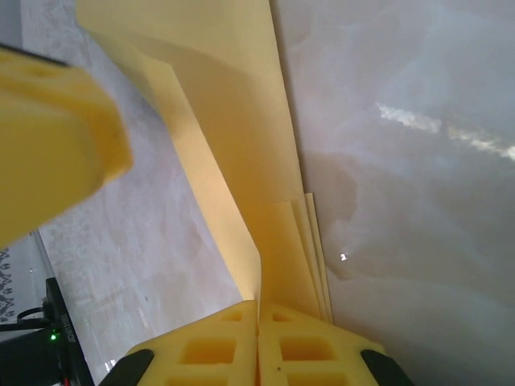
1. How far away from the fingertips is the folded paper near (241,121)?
5.7 centimeters
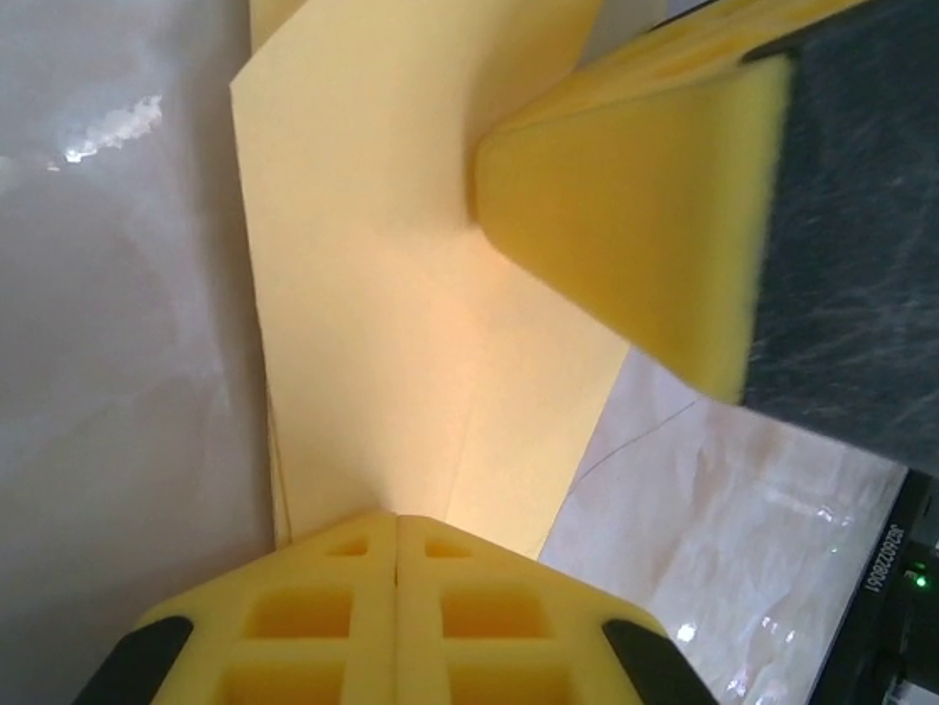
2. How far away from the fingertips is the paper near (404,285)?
3.7 centimeters
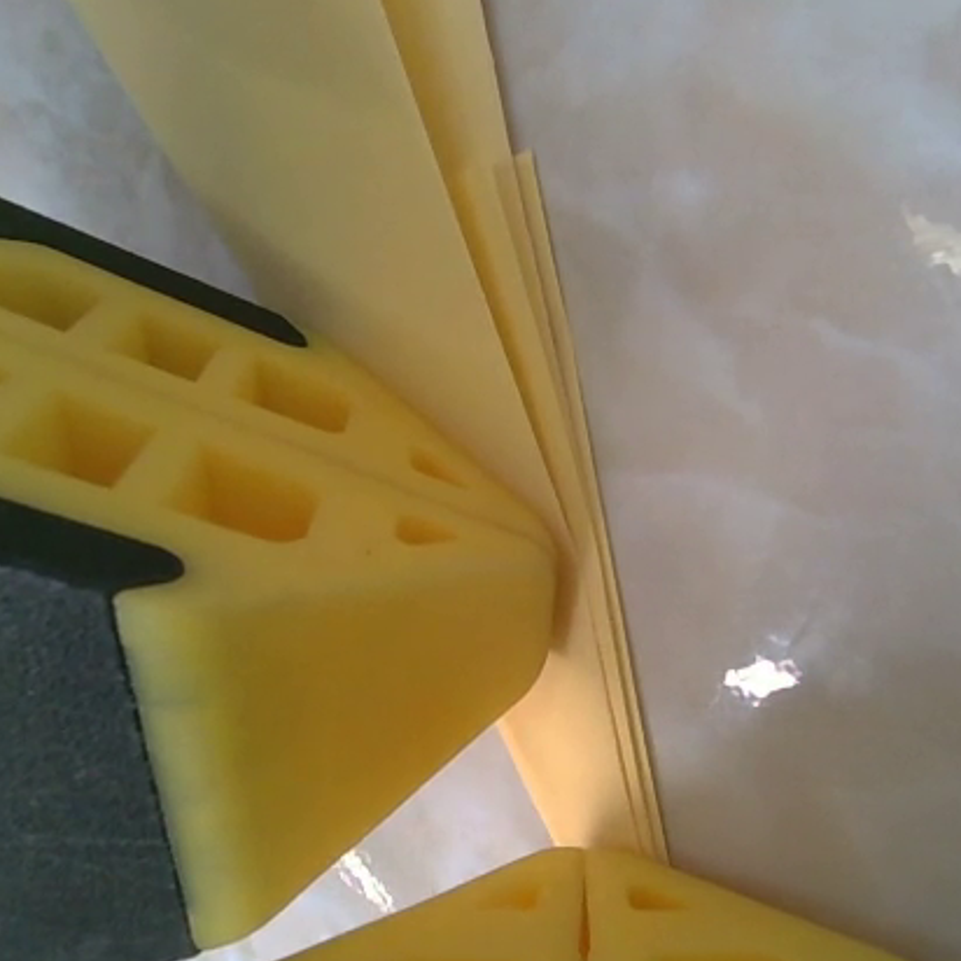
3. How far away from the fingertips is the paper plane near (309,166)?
8.2 centimeters
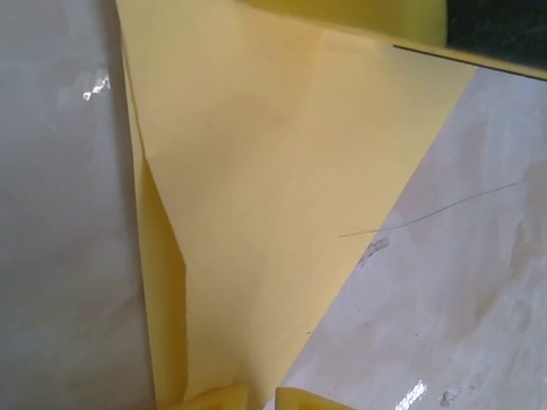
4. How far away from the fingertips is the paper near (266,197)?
4.4 centimeters
